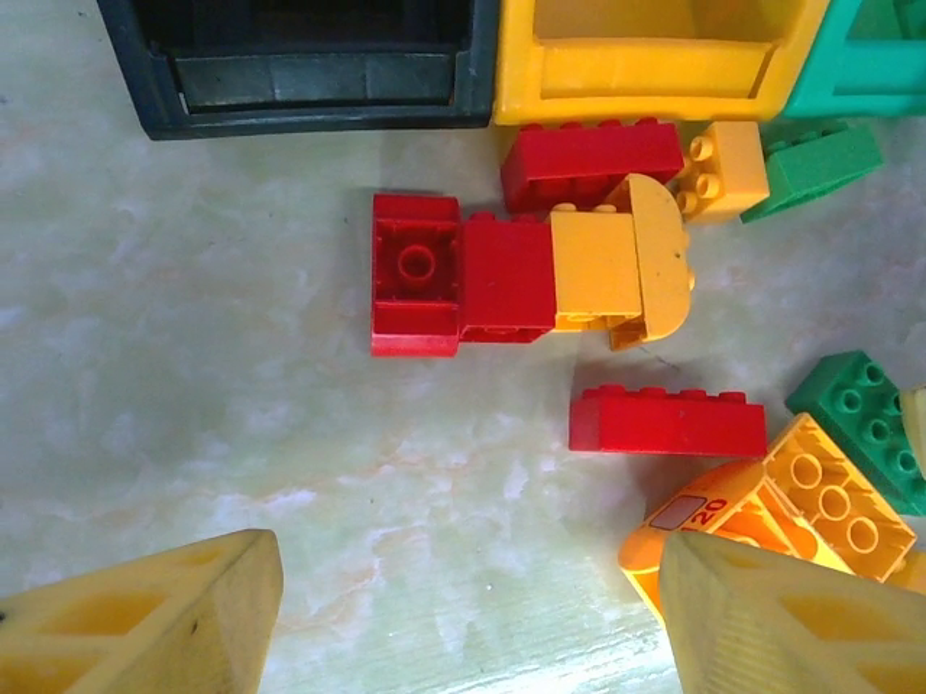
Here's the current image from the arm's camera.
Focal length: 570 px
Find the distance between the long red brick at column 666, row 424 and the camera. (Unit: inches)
The camera is 8 in from the long red brick at column 666, row 424.
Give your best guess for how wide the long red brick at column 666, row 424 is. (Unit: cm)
Around 2 cm across.
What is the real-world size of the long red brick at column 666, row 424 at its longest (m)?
Somewhere around 0.07 m.
